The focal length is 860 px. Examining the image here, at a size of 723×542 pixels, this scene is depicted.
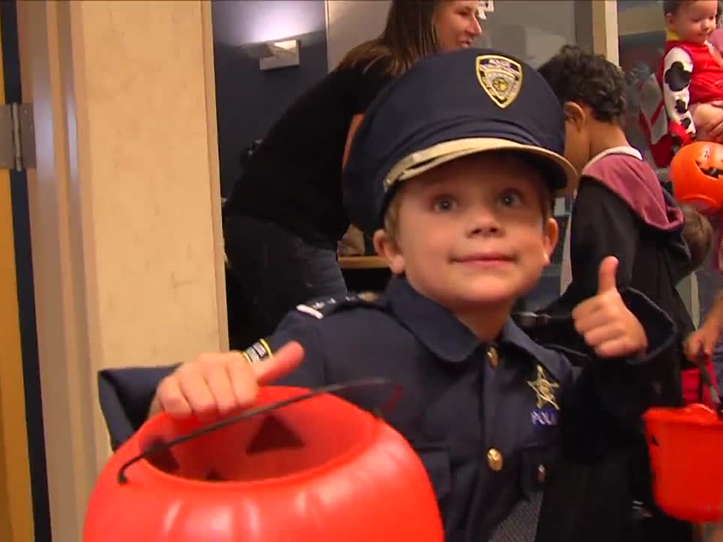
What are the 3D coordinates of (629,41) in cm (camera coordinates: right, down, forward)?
(71, -61, 225)

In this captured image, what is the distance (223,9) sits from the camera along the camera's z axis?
3020 mm

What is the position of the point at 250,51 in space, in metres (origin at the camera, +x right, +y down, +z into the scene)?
(-0.38, -0.76, 3.00)

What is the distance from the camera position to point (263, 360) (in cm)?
76

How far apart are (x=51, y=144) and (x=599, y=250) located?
84 centimetres

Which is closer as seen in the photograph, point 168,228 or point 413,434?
point 413,434

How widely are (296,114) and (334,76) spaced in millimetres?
103

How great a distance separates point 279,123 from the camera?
1.70 metres

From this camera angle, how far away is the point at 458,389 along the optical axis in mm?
862

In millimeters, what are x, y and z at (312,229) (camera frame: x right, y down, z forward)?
(-94, -81, 1667)

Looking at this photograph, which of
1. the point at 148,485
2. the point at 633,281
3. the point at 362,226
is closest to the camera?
the point at 148,485

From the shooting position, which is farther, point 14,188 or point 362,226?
point 14,188

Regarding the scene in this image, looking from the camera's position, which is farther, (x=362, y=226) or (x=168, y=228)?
(x=168, y=228)

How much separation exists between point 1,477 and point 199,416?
2.66ft

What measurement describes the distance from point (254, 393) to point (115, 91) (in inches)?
25.7

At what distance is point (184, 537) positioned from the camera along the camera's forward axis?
53 centimetres

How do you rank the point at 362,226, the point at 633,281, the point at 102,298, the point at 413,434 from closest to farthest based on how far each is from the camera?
the point at 413,434, the point at 362,226, the point at 102,298, the point at 633,281

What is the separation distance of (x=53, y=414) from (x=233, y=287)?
0.72 m

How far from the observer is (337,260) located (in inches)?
68.3

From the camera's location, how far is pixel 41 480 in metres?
1.35

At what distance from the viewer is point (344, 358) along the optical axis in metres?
0.85

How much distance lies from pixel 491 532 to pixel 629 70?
1.54 m

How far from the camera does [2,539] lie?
4.44 feet
